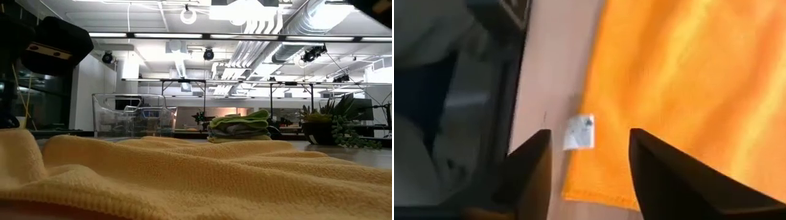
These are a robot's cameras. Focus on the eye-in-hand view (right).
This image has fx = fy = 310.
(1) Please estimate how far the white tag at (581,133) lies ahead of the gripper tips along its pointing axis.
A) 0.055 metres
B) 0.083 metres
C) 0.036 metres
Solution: B
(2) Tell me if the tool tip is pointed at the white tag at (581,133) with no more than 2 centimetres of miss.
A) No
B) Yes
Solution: A
